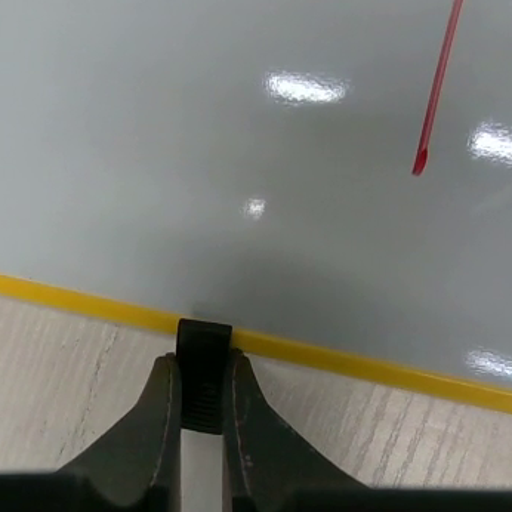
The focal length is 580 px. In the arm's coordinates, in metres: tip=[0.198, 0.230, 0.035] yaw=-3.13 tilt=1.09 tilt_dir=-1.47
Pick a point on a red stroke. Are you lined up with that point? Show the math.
Red stroke: at (431, 120)
Where the gripper would land if lowered vertically: (205, 374)
Gap right in the picture: about 0.060 m
Gap up in the picture: about 0.063 m
Picture right, in the arm's axes = (cos(yaw), sin(yaw)) = (cos(-3.13), sin(-3.13)) = (-1.000, -0.012)
Picture up, in the arm's axes = (-sin(yaw), cos(yaw)) = (0.012, -1.000)
Move = gap right * picture right + gap up * picture up = 0.060 * (-1.000, -0.012) + 0.063 * (0.012, -1.000) = (-0.059, -0.064) m
Target = tip + move = (0.198, 0.230) + (-0.059, -0.064) = (0.139, 0.166) m
Distance to move = sqrt((-0.059)^2 + (-0.064)^2) = 0.087 m
Lined up (within 0.02 m)? 0.087 >= 0.02, so no
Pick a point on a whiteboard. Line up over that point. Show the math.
Whiteboard: at (170, 128)
Where the gripper would land if lowered vertically: (205, 374)
Gap right in the picture: about -0.009 m
Gap up in the picture: about 0.068 m
Picture right, in the arm's axes = (cos(yaw), sin(yaw)) = (cos(-3.13), sin(-3.13)) = (-1.000, -0.012)
Picture up, in the arm's axes = (-sin(yaw), cos(yaw)) = (0.012, -1.000)
Move = gap right * picture right + gap up * picture up = -0.009 * (-1.000, -0.012) + 0.068 * (0.012, -1.000) = (0.010, -0.068) m
Target = tip + move = (0.198, 0.230) + (0.010, -0.068) = (0.208, 0.162) m
Distance to move = sqrt(0.010^2 + (-0.068)^2) = 0.069 m
Lined up already (within 0.02 m)? 0.069 >= 0.02, so no
